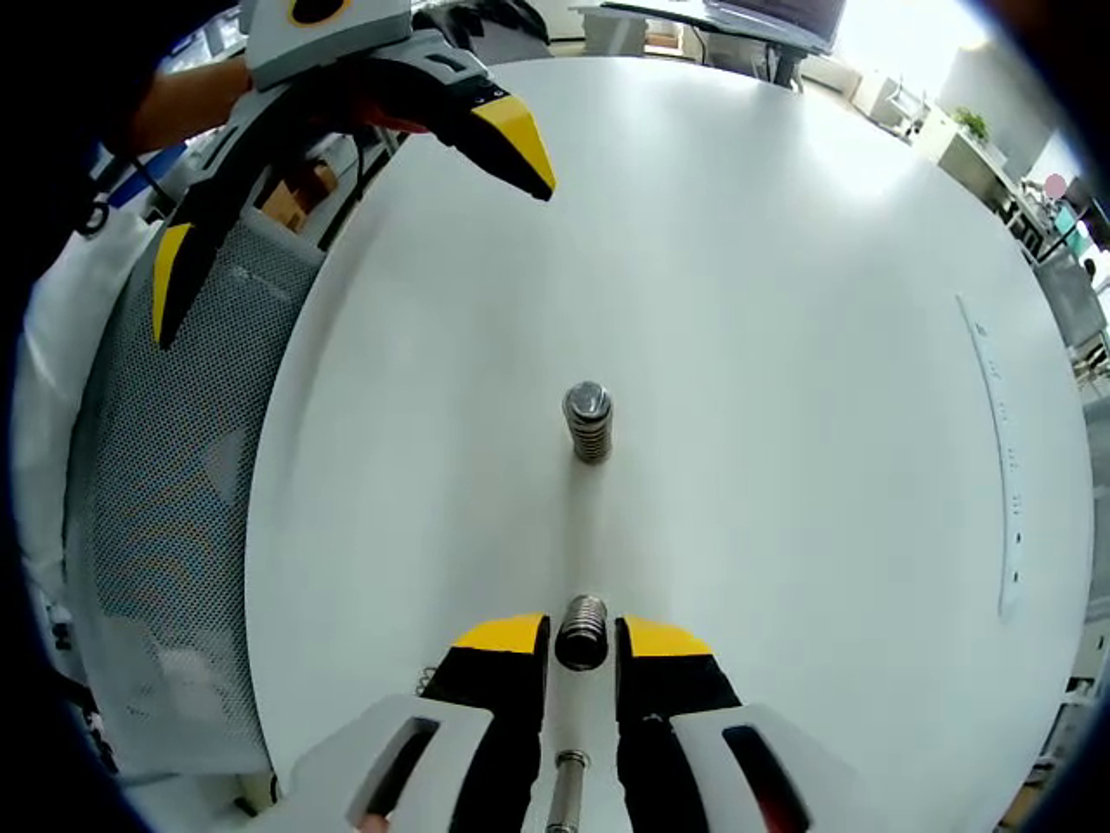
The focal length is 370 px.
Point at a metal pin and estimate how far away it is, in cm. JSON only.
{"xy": [587, 403], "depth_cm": 11.0}
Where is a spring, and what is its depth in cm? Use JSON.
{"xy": [583, 634], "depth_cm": 10.1}
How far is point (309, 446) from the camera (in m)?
0.177
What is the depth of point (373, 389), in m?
0.182
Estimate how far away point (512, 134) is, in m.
0.093
